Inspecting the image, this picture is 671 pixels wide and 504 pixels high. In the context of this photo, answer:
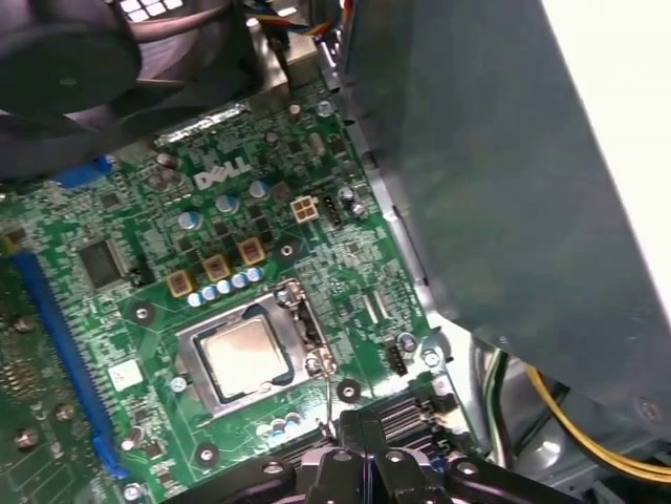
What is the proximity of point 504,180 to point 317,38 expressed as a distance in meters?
0.15

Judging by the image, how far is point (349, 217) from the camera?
0.20 m

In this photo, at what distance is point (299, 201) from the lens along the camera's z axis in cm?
18.8

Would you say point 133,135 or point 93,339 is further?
point 93,339

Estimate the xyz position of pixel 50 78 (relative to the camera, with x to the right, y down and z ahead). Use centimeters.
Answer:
(-6.8, -4.2, 9.7)

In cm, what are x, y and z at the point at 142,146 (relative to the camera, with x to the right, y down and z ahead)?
(-8.5, -4.9, 18.1)

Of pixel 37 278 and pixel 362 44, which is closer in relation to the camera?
pixel 362 44

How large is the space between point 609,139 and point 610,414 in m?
0.22

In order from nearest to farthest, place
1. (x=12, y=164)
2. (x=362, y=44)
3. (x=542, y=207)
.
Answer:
(x=542, y=207) → (x=12, y=164) → (x=362, y=44)

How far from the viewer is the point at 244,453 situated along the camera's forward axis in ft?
0.66

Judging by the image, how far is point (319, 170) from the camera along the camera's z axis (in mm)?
201

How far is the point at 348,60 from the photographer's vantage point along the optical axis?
0.18 m

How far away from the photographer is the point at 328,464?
3.84 inches

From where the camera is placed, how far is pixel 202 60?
132mm

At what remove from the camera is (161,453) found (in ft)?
0.65

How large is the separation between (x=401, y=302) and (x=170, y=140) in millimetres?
136

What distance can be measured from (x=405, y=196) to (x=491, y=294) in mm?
68
